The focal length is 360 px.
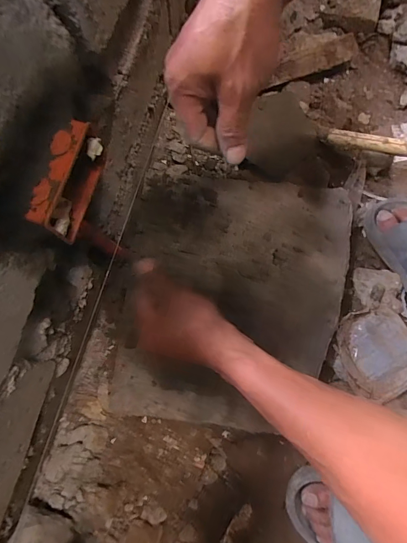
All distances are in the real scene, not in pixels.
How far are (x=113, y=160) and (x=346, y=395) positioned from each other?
386mm

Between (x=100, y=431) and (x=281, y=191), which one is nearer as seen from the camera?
(x=100, y=431)

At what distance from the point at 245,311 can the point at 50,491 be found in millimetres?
381

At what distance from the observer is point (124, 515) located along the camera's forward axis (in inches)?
20.29

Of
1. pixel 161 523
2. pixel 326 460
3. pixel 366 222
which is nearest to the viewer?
pixel 326 460

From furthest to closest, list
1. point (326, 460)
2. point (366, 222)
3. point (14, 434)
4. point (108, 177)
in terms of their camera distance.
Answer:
point (366, 222)
point (108, 177)
point (14, 434)
point (326, 460)

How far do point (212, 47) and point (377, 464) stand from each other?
0.31 meters

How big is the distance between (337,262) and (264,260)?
0.395ft

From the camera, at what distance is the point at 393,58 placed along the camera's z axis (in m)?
0.69

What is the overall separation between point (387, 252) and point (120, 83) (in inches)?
18.35

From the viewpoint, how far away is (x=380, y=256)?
1.982 feet

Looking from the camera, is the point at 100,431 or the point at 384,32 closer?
the point at 100,431

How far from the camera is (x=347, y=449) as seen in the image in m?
0.27

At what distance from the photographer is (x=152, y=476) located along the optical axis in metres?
0.54

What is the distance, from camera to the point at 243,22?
22.9 cm

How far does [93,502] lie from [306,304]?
42.7cm

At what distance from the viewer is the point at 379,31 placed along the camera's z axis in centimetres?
67.7

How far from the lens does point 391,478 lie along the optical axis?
24.3 centimetres

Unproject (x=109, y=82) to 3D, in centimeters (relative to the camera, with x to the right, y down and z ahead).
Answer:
(-10.7, -21.4, 40.2)

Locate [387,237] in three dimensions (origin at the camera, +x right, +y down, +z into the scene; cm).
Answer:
(29.4, -5.4, 56.9)

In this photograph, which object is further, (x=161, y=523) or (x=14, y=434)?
(x=161, y=523)

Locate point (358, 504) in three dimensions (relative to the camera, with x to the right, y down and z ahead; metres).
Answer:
(0.109, 0.164, 0.251)

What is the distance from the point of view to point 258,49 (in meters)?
0.24
